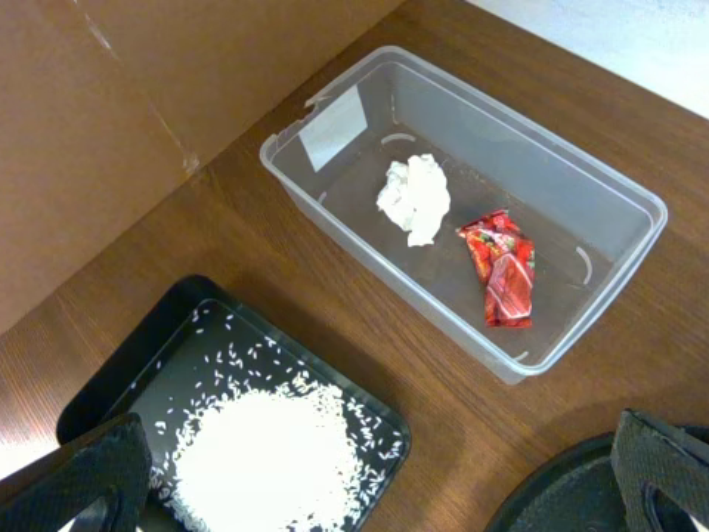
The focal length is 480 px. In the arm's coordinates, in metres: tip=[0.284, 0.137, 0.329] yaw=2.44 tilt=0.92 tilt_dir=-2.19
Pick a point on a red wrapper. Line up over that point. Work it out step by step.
Red wrapper: pixel (499, 246)
Spot straight below the gripper: (427, 489)
Offset right in the image ≈ 0.073 m
Offset up in the image ≈ 0.203 m
Image right, in the arm's axes = (cos(yaw), sin(yaw)) = (cos(2.44), sin(2.44)) = (-0.764, 0.645)
Image up, in the arm's axes = (-sin(yaw), cos(yaw)) = (-0.645, -0.764)
Move = offset right · image right + offset up · image up = 0.073 · (-0.764, 0.645) + 0.203 · (-0.645, -0.764) = (-0.187, -0.108) m
New position = tip + move = (0.284, 0.137) + (-0.187, -0.108) = (0.097, 0.029) m
Distance to move = √((-0.187)² + (-0.108)²) = 0.216 m
Lined up already (within 0.02 m)? 0.216 ≥ 0.02, so no
